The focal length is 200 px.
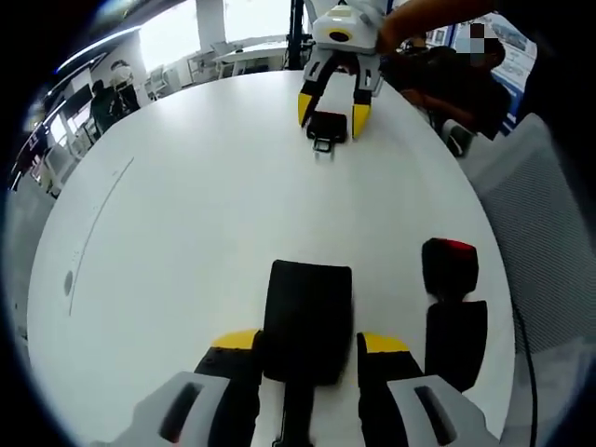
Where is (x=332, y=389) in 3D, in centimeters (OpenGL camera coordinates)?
(1.8, -10.9, -10.9)

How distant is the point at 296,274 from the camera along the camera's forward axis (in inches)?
4.60

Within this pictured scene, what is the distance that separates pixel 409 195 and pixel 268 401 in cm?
23.3

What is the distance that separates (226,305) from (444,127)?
0.880 m

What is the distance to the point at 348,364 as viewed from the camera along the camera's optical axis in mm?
118

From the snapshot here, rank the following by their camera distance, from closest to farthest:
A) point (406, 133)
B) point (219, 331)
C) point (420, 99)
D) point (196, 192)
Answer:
point (219, 331) → point (196, 192) → point (406, 133) → point (420, 99)

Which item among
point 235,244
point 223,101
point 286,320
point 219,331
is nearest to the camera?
point 286,320

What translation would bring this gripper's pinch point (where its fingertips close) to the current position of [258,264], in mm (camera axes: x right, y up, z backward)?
(-42, 36, -38)

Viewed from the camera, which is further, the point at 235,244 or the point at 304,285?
the point at 235,244

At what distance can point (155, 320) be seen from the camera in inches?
4.88

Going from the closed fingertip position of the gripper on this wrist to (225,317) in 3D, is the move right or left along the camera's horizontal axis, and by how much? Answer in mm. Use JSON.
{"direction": "left", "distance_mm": 65}

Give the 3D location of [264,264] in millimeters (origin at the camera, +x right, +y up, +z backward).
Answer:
(-34, -22, -153)

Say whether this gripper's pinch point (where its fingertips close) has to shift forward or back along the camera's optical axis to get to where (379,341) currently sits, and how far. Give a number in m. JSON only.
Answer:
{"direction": "back", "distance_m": 0.028}

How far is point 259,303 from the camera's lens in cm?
13.9

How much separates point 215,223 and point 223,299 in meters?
0.073

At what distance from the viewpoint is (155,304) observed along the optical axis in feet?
0.429

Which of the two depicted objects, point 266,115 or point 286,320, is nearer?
point 286,320

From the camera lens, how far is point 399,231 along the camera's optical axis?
0.559 ft

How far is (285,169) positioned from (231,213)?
0.251ft

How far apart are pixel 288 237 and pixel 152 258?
14.1cm

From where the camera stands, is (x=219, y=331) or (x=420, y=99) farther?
(x=420, y=99)

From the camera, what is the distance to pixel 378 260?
0.157m

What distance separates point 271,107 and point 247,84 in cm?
21.9

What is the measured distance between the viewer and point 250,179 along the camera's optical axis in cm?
19.9

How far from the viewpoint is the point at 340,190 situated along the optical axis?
192mm

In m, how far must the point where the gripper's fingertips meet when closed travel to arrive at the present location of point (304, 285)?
0.030

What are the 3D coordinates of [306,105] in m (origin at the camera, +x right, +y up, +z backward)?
(0.000, 0.174, -0.219)
